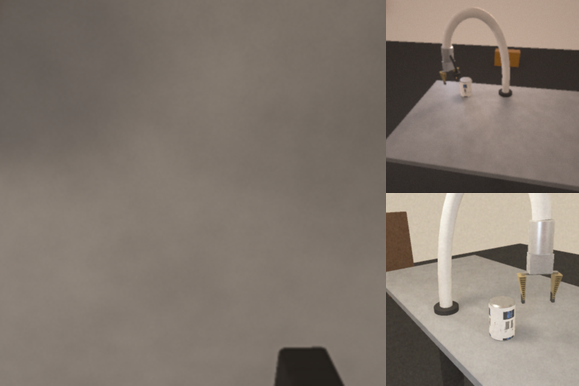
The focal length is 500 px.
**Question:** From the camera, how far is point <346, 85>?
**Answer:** about 7.6 inches

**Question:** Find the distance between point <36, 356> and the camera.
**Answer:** about 9.4 inches

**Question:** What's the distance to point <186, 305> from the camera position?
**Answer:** about 9.2 inches

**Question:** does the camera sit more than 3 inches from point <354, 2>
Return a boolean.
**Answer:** true

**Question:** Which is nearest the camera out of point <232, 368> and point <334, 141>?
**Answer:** point <334, 141>

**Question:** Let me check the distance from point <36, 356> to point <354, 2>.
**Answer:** about 8.0 inches

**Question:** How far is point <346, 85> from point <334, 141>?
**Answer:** about 0.9 inches

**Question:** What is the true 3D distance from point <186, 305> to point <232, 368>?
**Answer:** about 1.8 inches

